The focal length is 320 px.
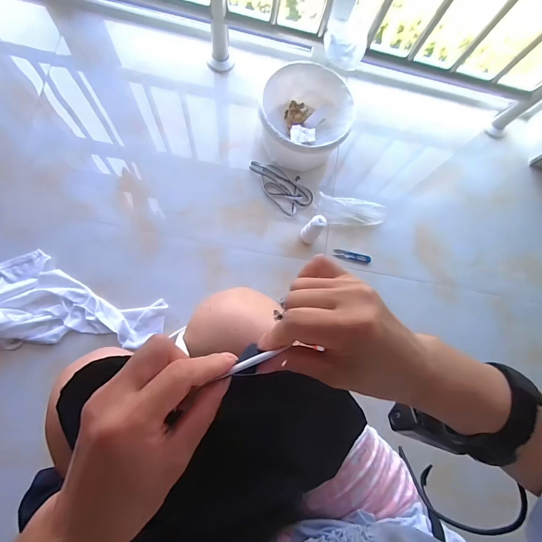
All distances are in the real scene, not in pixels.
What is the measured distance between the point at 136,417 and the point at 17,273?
0.768 metres

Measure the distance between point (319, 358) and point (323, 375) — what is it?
0.038ft

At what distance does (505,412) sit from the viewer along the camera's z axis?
0.221 meters

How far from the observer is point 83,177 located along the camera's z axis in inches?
41.89

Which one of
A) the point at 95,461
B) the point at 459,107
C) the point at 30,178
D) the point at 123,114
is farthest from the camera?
the point at 123,114

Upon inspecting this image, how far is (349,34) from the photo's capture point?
760 millimetres

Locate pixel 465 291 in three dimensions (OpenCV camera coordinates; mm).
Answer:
(510, 53, 842)

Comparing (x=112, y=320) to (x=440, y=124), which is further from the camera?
(x=440, y=124)

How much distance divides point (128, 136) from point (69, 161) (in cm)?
48.2

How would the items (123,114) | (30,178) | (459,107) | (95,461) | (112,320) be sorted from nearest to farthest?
(95,461) → (112,320) → (30,178) → (459,107) → (123,114)

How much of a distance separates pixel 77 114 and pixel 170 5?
0.651 metres

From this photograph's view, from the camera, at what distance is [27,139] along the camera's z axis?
0.851 m

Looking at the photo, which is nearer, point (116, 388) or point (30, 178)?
point (116, 388)

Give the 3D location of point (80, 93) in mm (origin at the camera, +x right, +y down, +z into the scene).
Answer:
(-665, -621, 1121)

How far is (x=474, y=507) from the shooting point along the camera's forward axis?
799 mm

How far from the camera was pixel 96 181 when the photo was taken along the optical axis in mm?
1138

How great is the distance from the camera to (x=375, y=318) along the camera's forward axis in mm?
191

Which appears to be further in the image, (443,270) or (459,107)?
(459,107)

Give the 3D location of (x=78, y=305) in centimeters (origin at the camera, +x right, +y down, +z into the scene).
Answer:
(-43.9, 7.9, 72.9)

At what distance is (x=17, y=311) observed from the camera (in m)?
0.704

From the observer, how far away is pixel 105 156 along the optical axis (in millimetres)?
1494

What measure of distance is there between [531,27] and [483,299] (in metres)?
0.612

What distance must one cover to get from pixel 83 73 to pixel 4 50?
0.210m
